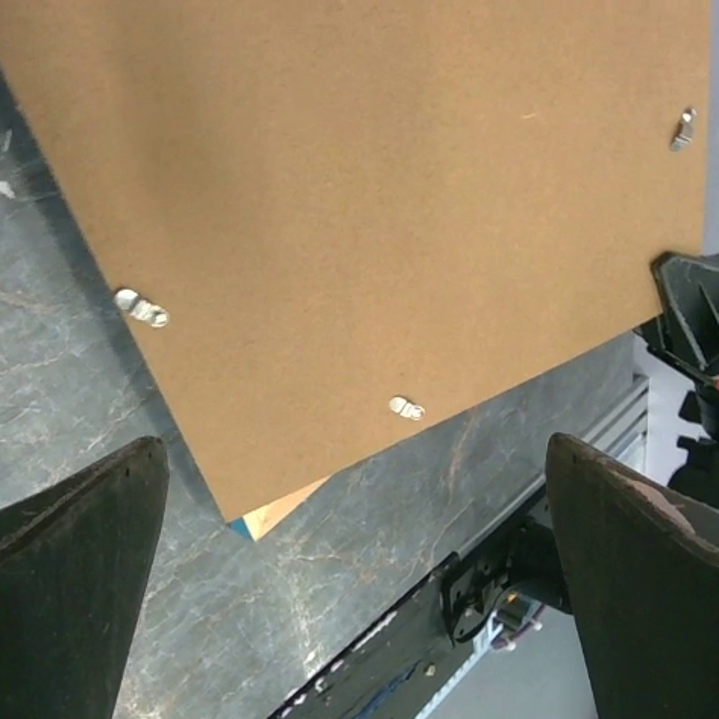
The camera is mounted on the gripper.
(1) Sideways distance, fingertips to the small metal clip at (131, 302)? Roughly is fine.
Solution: Best guess: 0.09 m to the left.
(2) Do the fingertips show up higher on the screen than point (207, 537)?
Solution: Yes.
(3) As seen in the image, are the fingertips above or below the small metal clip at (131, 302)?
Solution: In the image, the fingertips are below the small metal clip at (131, 302).
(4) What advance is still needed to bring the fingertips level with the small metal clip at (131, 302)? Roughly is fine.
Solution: Around 0.10 m forward.
